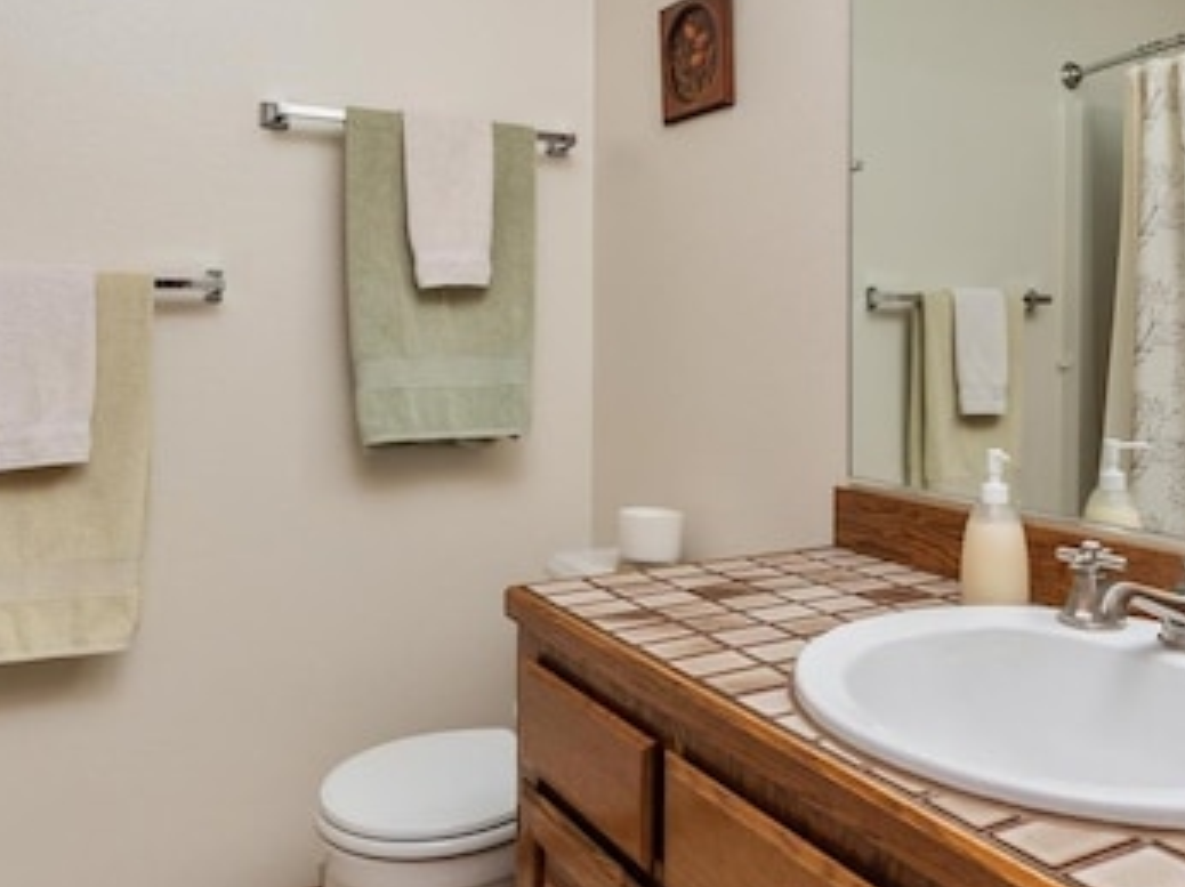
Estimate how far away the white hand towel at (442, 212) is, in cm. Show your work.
Opposite edges: (447, 115), (447, 289)
Actual size ≈ 34.2 cm
Size in the image = 289 − 115 = 174 px
Focal length ≈ 1010 px
Depth = focal length × actual size / size in the image = 1010 × 34.2 / 174 = 198.5 cm
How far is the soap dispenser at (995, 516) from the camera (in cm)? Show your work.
Opposite edges: (996, 447), (995, 605)
Actual size ≈ 18.0 cm
Size in the image = √((996 − 995)² + (605 − 447)²) = 158 px
Depth = focal length × actual size / size in the image = 1010 × 18.0 / 158 = 115.1 cm
